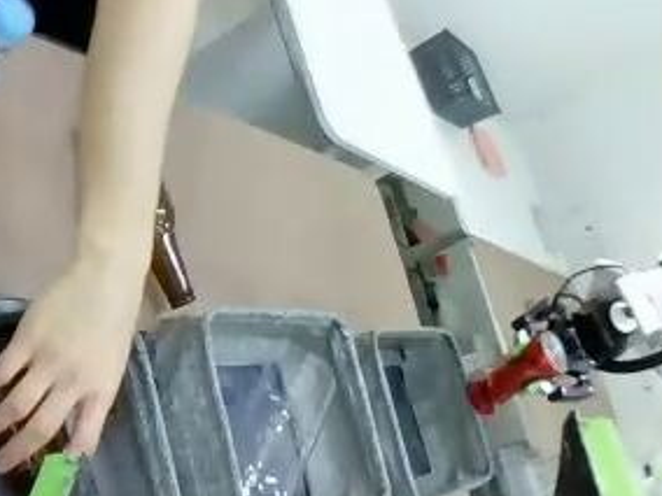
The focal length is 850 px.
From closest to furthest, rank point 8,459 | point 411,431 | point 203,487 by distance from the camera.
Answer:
1. point 8,459
2. point 203,487
3. point 411,431

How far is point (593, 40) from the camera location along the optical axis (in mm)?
3174

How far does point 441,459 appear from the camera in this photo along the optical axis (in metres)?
1.184

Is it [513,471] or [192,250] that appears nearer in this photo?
[192,250]

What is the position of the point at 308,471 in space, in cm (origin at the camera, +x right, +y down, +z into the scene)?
(-1.9, 24.2, 89.7)

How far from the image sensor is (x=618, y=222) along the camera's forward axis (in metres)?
3.538

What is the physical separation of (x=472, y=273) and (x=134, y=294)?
164.7cm

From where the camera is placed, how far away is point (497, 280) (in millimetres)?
2210

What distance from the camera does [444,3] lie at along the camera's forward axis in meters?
2.594

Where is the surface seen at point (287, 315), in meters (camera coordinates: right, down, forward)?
(-0.040, 0.065, 0.808)

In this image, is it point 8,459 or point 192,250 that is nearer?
point 8,459

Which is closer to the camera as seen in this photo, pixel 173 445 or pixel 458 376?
pixel 173 445

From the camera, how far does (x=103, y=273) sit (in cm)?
54.6

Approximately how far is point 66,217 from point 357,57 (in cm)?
102.1

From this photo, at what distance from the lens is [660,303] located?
1.050m

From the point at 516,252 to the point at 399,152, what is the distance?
98.9 centimetres

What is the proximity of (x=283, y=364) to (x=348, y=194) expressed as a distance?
0.440 meters

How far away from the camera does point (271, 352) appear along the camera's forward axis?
896 mm

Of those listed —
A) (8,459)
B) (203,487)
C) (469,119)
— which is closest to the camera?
(8,459)

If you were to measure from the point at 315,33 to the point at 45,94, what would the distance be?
0.801 meters

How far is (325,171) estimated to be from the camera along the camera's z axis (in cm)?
126.6

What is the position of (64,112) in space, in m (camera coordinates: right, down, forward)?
(-0.254, -0.131, 0.775)

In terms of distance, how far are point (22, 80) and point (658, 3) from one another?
9.464 ft
